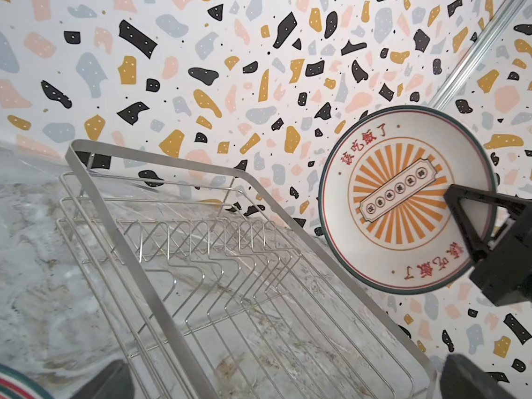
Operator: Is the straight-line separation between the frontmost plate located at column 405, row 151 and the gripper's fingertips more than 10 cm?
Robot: yes
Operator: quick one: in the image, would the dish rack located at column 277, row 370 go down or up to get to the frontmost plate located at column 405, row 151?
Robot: up
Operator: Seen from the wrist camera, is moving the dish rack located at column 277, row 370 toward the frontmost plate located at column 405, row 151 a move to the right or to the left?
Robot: right
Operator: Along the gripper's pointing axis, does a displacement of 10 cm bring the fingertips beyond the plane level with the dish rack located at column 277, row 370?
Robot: no
